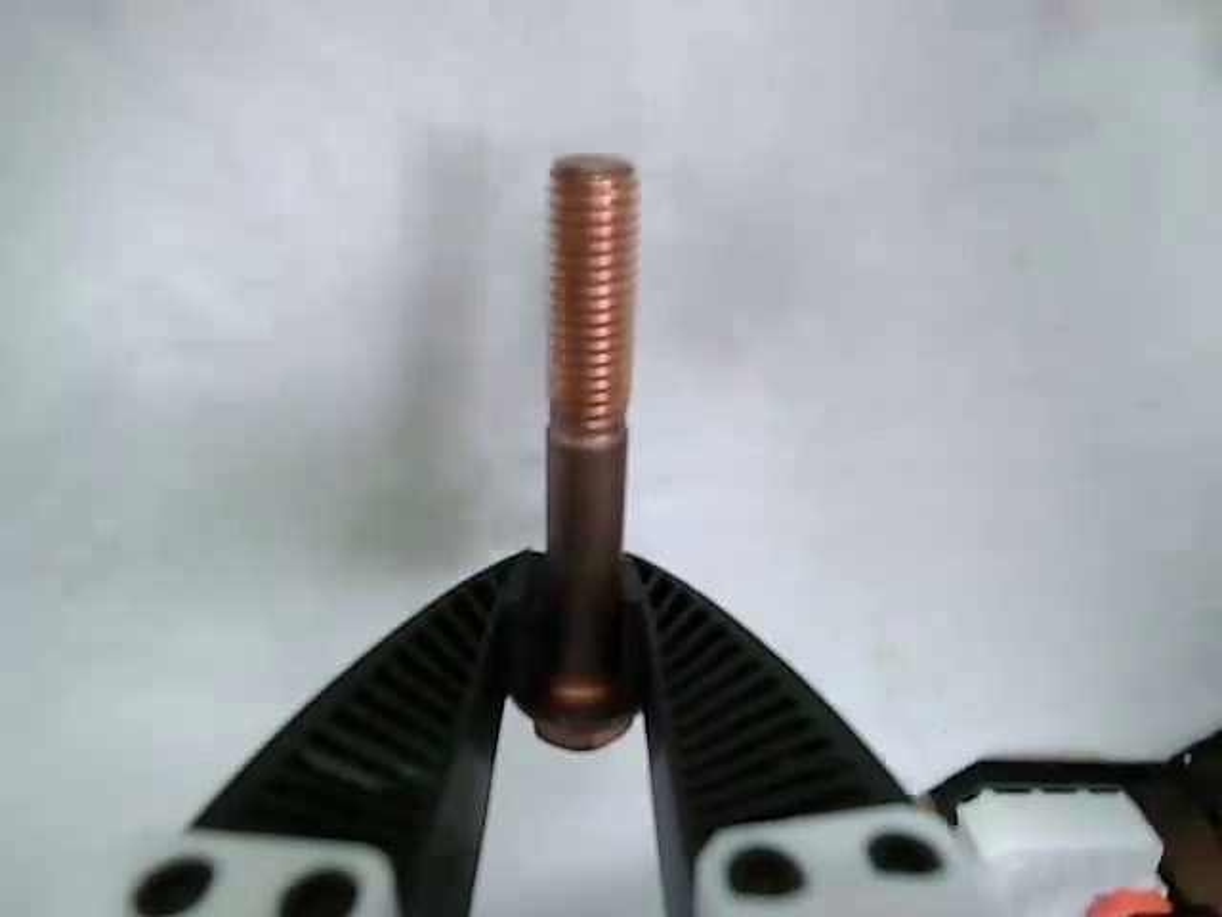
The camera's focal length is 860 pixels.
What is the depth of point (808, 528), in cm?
15.9
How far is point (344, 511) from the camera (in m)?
0.14
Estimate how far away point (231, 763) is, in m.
0.18
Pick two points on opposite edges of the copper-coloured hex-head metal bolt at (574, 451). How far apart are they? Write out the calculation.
True size ≈ 1.0 cm
Edges: (548, 451), (624, 453)
Size in the image = √((624 - 548)² + (453 - 451)²) = 76 px
